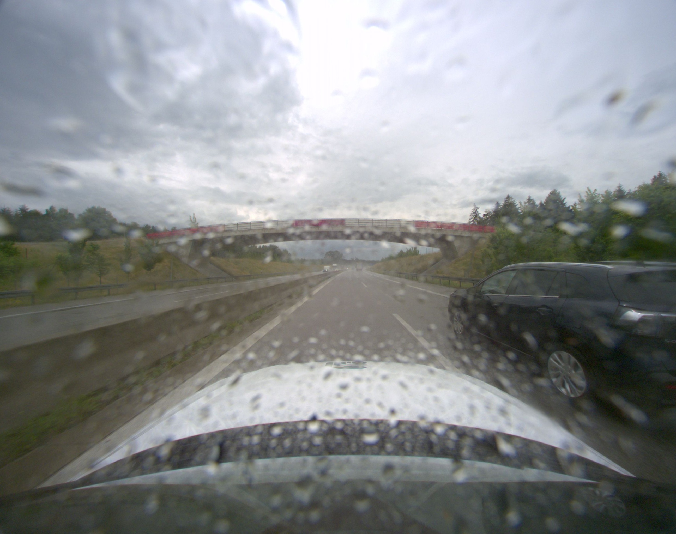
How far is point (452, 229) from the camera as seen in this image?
1420 inches

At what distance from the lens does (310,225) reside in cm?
3683

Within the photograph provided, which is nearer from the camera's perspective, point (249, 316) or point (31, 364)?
point (31, 364)

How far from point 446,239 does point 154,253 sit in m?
37.1

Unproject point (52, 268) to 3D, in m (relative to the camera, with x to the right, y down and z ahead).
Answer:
(-27.87, 0.29, 24.26)

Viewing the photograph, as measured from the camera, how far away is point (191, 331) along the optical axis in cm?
517

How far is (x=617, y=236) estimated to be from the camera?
11.1 m

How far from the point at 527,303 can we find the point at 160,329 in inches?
230

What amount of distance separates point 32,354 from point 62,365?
1.00ft

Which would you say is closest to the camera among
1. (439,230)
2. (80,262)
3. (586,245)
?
(586,245)

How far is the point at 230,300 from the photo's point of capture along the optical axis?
23.4 feet

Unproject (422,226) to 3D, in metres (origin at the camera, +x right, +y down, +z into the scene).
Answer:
(11.50, -5.54, 36.40)

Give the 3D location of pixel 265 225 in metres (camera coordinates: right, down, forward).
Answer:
(-11.31, -5.83, 37.09)

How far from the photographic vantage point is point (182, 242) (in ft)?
123

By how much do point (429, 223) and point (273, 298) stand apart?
30.6 meters

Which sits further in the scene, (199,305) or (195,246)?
(195,246)

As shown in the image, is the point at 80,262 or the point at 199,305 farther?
the point at 80,262

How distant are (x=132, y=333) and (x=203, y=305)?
196cm

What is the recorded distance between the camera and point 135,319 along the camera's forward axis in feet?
13.0

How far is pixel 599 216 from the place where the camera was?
12.2m

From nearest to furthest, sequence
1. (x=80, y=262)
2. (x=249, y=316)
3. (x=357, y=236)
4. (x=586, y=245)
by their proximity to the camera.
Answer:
(x=249, y=316) < (x=586, y=245) < (x=80, y=262) < (x=357, y=236)

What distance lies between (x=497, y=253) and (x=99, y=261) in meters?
32.2

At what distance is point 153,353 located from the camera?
4150 millimetres
